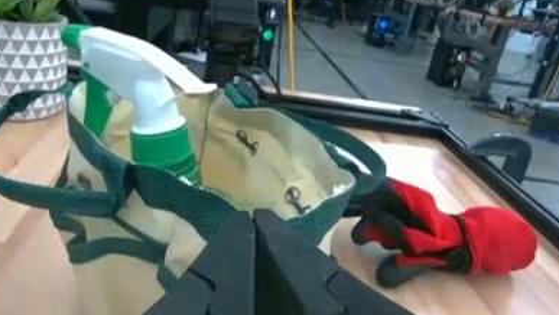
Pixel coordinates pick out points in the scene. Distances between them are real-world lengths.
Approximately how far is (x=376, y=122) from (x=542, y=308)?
0.418 metres

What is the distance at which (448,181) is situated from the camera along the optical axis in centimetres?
65.0

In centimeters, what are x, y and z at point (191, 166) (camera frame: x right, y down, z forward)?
(-4.6, 0.5, 23.8)

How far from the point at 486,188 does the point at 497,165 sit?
0.305 feet

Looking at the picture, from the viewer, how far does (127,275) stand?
0.208m

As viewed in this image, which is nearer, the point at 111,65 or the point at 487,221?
the point at 111,65

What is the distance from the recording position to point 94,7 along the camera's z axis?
1.121 m

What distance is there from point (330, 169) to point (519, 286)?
286 mm

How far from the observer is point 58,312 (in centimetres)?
29.4

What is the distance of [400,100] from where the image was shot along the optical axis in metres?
4.750

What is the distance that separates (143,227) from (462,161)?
0.621 metres

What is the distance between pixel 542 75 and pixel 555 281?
5.117 meters

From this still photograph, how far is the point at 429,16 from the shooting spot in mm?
6382

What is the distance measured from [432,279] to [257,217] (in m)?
0.365

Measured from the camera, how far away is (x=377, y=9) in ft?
19.779

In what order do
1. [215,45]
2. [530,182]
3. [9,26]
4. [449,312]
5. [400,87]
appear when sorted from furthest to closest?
[400,87]
[530,182]
[215,45]
[9,26]
[449,312]

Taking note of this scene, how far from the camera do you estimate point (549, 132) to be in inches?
170.54

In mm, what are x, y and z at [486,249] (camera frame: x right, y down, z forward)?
(172, 77, 426)

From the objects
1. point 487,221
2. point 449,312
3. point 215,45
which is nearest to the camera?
point 449,312

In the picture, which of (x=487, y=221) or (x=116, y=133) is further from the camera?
(x=487, y=221)

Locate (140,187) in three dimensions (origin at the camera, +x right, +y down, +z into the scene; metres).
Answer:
(-0.060, 0.013, 0.195)

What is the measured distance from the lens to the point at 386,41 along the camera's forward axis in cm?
623.6

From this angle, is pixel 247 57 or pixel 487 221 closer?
pixel 487 221
